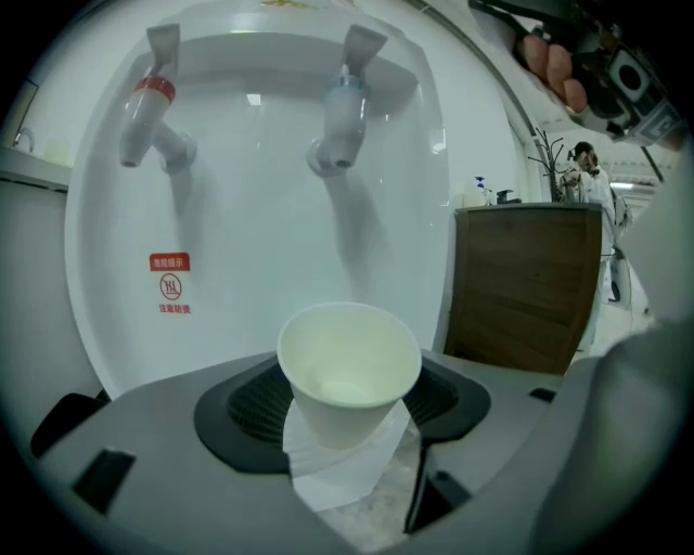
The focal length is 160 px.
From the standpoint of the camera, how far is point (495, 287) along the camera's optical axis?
1.407ft

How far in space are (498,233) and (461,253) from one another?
14.9 cm

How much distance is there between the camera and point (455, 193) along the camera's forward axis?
1.672 feet

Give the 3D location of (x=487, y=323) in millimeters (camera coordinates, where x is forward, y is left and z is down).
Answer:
(458, -486, 166)

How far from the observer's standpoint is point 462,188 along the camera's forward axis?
0.520 m

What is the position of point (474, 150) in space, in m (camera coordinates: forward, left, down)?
(0.529, -0.583, -0.585)

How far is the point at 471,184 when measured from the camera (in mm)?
537

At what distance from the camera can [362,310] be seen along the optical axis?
2.80 inches

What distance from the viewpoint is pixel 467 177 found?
0.526m

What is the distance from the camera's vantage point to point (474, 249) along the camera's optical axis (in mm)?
480

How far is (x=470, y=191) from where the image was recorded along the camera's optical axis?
0.501m

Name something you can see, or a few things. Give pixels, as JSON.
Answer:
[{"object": "red tap", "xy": [146, 114]}, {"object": "blue tap", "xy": [342, 114]}, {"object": "brown wooden cabinet", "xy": [525, 281]}, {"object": "cup", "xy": [349, 364]}]
